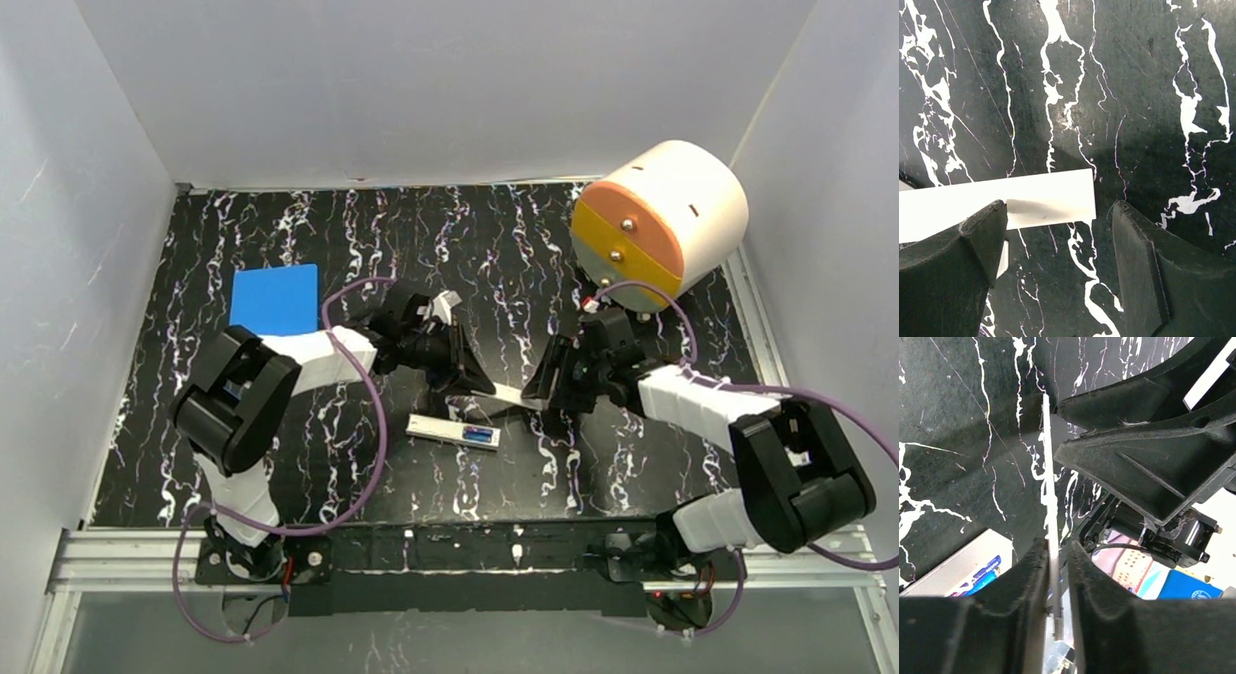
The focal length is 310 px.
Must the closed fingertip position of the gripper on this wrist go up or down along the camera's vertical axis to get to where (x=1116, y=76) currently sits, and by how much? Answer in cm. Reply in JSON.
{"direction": "up", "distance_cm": 5.8}

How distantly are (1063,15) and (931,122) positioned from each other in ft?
0.43

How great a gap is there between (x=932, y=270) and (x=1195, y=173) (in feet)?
0.33

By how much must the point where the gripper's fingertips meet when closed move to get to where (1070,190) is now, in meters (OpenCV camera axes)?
(0.006, -0.008, 0.003)

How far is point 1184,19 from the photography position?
0.348 feet

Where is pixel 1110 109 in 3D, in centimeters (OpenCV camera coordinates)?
(1.9, -2.6, 13.5)

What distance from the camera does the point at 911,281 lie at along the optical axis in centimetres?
6.2

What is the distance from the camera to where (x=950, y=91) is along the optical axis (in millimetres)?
192

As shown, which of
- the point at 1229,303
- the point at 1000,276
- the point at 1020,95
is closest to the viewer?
the point at 1229,303

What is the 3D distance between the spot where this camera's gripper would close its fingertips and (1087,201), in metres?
0.02

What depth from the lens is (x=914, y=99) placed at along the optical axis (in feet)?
0.71

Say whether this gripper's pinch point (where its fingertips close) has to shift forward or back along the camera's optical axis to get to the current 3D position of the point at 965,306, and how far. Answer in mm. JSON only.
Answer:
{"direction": "back", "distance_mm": 56}

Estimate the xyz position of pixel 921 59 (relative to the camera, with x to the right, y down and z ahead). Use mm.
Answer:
(-93, -70, 195)

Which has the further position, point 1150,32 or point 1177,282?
point 1150,32

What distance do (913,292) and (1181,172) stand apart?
106 millimetres

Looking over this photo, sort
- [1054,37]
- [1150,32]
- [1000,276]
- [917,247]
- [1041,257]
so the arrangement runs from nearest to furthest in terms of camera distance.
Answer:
[917,247] → [1150,32] → [1054,37] → [1041,257] → [1000,276]

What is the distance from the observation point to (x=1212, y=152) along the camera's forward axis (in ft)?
0.39

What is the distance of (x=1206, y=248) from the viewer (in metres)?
0.13

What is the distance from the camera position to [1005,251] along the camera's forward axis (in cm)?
22.0

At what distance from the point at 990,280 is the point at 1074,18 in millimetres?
113

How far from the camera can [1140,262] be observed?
9.1 cm

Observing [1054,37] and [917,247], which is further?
[1054,37]

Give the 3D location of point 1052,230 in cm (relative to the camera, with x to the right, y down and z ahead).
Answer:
(-0.9, 3.8, 18.7)

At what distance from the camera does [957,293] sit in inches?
3.38

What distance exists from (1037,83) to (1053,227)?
8.5 centimetres

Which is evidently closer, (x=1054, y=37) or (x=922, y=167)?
(x=1054, y=37)
